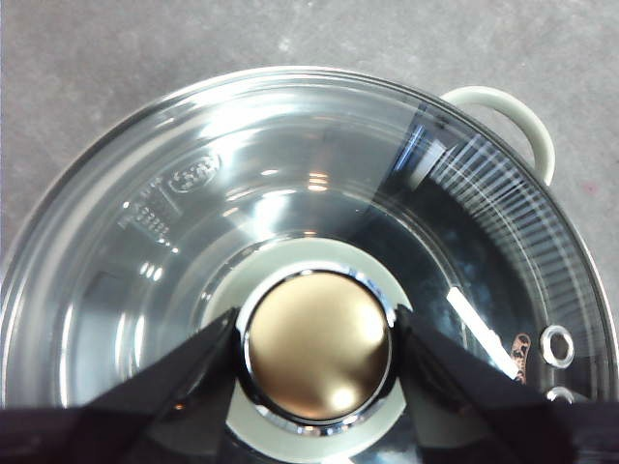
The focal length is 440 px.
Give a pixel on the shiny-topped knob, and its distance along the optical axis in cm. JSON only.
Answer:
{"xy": [317, 350], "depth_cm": 9.8}

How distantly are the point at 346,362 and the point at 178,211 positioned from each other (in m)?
0.122

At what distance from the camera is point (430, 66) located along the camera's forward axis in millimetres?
367

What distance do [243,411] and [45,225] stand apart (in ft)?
0.394

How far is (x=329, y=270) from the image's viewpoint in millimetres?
106

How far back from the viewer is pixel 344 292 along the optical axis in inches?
4.04

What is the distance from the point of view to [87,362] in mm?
164

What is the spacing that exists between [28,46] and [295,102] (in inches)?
11.40

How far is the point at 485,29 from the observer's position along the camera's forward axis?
380mm

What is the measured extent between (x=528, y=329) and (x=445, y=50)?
268mm

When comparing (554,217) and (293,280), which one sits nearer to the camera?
(293,280)

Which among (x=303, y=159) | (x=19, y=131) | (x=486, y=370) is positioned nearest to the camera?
(x=486, y=370)

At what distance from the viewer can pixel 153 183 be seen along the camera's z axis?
185mm

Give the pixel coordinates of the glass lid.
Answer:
(291, 173)

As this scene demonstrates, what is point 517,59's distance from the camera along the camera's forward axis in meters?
0.374

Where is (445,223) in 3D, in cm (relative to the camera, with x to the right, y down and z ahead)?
(6.0, -0.4, 20.5)

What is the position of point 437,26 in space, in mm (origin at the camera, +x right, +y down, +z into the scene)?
(103, -177, 378)

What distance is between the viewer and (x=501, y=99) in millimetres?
220
